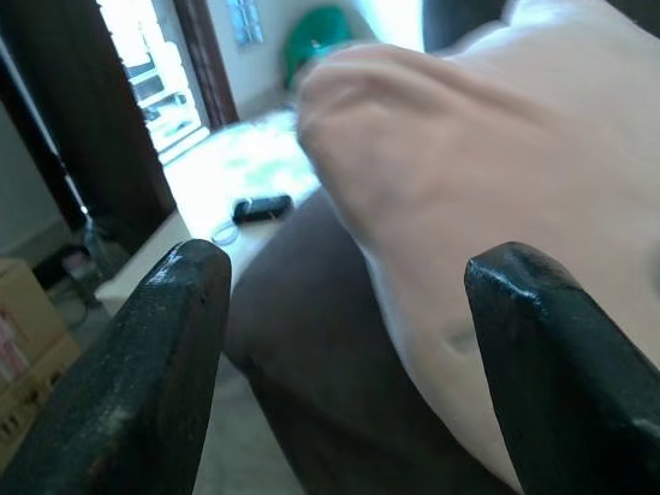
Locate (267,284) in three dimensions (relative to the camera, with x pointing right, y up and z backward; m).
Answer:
(-0.056, -0.032, -0.430)

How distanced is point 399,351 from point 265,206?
2.372 feet

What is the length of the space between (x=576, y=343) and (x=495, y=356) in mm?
25

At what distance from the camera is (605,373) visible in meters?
0.062

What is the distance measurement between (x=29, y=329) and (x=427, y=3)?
94.2 cm

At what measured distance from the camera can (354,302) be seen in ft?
1.316

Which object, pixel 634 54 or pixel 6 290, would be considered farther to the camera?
pixel 6 290

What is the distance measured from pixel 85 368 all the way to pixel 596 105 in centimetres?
33.7

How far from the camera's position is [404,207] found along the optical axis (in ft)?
0.927

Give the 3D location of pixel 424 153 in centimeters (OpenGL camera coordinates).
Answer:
(5.4, 5.5, -27.8)

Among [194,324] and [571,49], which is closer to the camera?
[194,324]

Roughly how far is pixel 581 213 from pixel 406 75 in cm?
12.7

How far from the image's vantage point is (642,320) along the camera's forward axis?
283mm

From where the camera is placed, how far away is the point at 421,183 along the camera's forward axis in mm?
278

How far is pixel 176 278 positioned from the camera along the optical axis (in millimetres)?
78

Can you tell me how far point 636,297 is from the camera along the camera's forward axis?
0.929ft

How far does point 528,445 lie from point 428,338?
0.671 ft

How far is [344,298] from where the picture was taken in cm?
40.4

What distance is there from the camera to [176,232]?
3.314 ft

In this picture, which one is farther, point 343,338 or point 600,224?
point 343,338

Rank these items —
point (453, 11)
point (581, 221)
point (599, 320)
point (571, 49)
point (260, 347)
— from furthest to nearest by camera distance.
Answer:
point (453, 11) → point (260, 347) → point (571, 49) → point (581, 221) → point (599, 320)

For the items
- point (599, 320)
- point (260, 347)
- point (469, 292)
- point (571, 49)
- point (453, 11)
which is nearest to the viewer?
point (599, 320)

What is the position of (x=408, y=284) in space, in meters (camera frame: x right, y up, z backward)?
(0.045, -0.021, -0.287)
